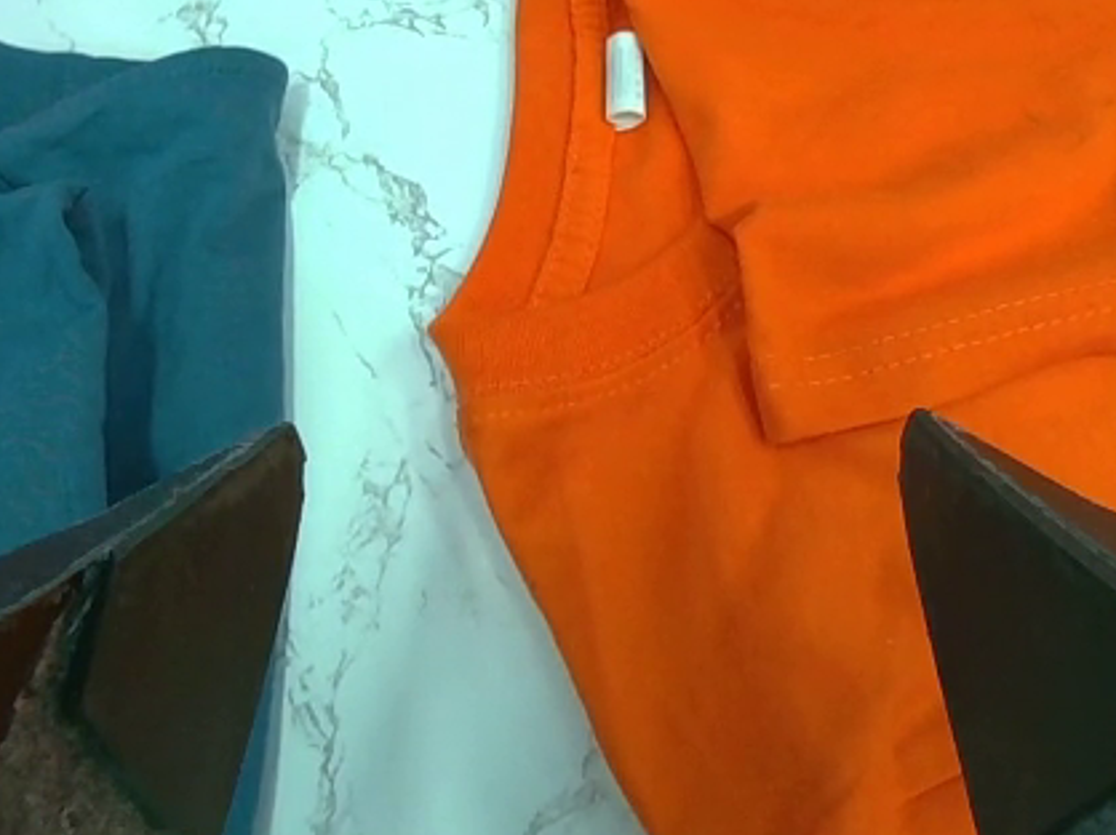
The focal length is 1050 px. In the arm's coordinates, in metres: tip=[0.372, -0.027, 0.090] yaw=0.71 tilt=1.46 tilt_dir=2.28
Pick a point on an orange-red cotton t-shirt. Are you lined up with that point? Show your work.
Orange-red cotton t-shirt: pixel (1042, 140)
Where the gripper would land if it went straight down: (617, 607)
Offset right in the image ≈ 0.109 m
Offset up in the image ≈ 0.116 m
Image right, in the arm's axes = (cos(yaw), sin(yaw)) = (cos(0.71), sin(0.71)) = (0.758, 0.652)
Image up, in the arm's axes = (-sin(yaw), cos(yaw)) = (-0.652, 0.758)
Move = offset right * image right + offset up * image up = 0.109 * (0.758, 0.652) + 0.116 * (-0.652, 0.758) = (0.007, 0.159) m
Goal = tip + move = (0.372, -0.027) + (0.007, 0.159) = (0.379, 0.132) m
Length of the move = sqrt(0.007^2 + 0.159^2) = 0.159 m
Lined up (within 0.02 m)? 0.159 >= 0.02, so no
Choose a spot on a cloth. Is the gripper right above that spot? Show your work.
Cloth: pixel (17, 281)
Where the gripper would land if it went straight down: (617, 607)
Offset right in the image ≈ -0.122 m
Offset up in the image ≈ 0.059 m
Image right, in the arm's axes = (cos(yaw), sin(yaw)) = (cos(0.71), sin(0.71)) = (0.758, 0.652)
Image up, in the arm's axes = (-sin(yaw), cos(yaw)) = (-0.652, 0.758)
Move = offset right * image right + offset up * image up = -0.122 * (0.758, 0.652) + 0.059 * (-0.652, 0.758) = (-0.131, -0.035) m
Goal = tip + move = (0.372, -0.027) + (-0.131, -0.035) = (0.241, -0.062) m
Length of the move = sqrt((-0.131)^2 + (-0.035)^2) = 0.136 m
Lined up (within 0.02 m)? 0.136 >= 0.02, so no
